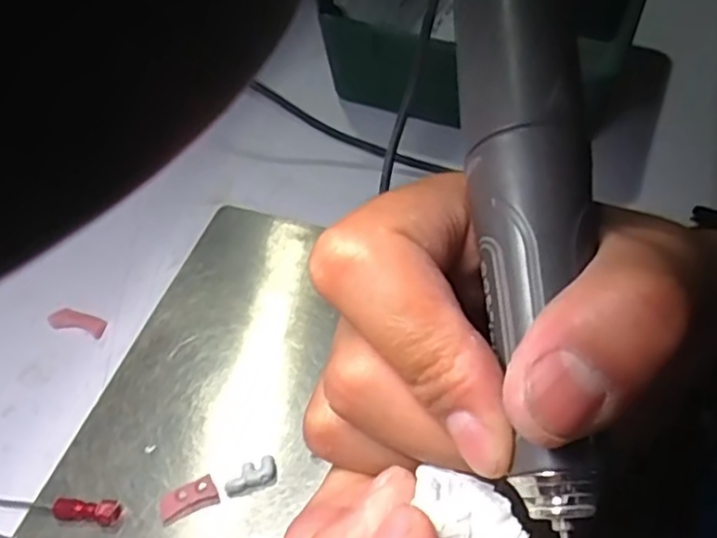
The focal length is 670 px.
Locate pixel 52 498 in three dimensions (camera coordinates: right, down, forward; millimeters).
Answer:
(-130, 98, 283)

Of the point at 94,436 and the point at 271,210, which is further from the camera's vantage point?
the point at 271,210

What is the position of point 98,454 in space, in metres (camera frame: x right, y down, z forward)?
(-0.115, 0.083, 0.295)

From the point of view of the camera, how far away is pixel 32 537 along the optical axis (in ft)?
0.898

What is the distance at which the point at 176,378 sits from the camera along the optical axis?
1.037 feet

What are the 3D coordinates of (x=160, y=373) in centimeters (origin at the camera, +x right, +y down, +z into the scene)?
(-9.4, 5.0, 32.0)

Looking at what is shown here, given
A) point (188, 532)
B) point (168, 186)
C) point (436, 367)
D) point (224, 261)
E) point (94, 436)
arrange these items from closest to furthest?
point (436, 367), point (188, 532), point (94, 436), point (224, 261), point (168, 186)

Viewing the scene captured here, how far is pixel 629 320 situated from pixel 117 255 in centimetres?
31.8

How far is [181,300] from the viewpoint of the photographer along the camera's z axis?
347 millimetres

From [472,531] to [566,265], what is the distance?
0.056 meters

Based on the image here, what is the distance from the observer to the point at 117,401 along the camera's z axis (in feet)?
1.025

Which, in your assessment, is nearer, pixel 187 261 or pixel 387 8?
pixel 187 261

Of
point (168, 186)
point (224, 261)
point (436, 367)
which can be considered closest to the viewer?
point (436, 367)

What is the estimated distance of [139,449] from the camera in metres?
0.295

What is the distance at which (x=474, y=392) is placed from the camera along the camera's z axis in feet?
0.405

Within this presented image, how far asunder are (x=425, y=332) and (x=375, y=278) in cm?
1.4

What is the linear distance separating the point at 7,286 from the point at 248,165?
0.147 m

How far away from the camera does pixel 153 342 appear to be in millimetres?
332

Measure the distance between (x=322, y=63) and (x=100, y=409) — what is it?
25.4 cm

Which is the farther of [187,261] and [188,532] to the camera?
[187,261]

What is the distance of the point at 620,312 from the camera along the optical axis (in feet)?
0.362

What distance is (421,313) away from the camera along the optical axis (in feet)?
0.417

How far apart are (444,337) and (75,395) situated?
0.245m
